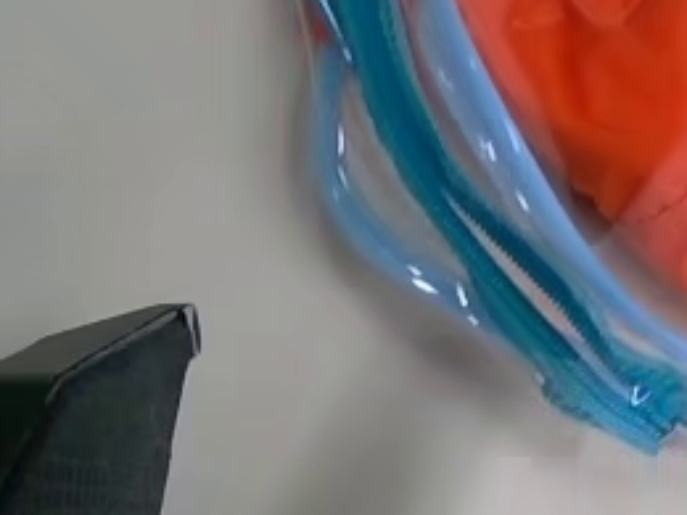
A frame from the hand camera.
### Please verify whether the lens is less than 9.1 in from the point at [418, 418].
Yep.

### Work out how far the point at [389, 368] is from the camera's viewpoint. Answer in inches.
Roughly 6.8 in.

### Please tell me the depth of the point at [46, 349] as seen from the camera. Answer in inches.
Roughly 3.5 in.

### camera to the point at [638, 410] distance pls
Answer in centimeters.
Roughly 16.2 cm.

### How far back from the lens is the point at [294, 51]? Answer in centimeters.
Roughly 18.9 cm.

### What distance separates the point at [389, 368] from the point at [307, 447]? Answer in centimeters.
Roughly 1.9 cm.

